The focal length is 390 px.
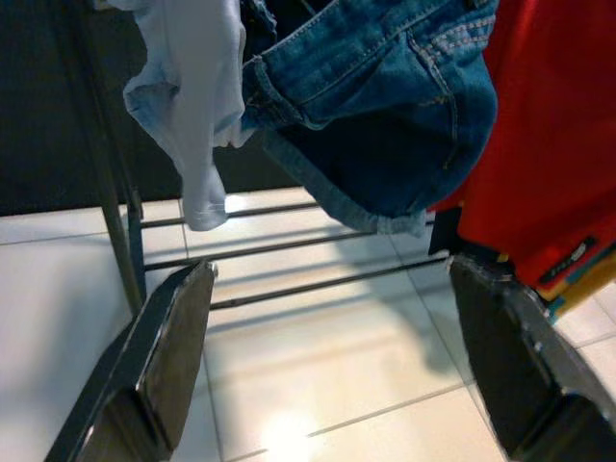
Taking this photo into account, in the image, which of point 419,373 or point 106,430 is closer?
point 106,430

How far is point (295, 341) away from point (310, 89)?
74.2 centimetres

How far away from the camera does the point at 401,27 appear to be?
24.0 cm

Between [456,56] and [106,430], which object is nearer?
[106,430]

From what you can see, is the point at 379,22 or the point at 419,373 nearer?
the point at 379,22

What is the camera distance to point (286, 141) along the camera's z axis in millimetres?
405

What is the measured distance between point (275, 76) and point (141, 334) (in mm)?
240

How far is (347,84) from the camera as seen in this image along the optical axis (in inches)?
10.16

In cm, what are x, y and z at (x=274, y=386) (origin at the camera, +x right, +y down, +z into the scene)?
(-7.8, 34.3, 85.2)

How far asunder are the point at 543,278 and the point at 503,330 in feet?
2.367

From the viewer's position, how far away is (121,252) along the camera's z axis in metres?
0.572

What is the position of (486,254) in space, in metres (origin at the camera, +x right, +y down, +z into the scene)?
(0.364, 0.053, 0.810)

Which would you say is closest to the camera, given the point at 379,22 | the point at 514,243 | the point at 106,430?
the point at 106,430

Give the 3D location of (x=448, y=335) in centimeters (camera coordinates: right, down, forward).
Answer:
(35.5, 27.5, 101.1)

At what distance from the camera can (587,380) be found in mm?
65

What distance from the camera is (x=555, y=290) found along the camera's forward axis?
718 mm

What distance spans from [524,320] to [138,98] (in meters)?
0.351

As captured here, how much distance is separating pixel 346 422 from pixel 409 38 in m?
0.802

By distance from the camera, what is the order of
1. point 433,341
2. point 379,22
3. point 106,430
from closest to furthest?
point 106,430 → point 379,22 → point 433,341

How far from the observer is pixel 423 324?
101.8cm

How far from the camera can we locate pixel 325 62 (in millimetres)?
258

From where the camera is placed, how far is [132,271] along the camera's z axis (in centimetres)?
61.0

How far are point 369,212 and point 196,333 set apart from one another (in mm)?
309
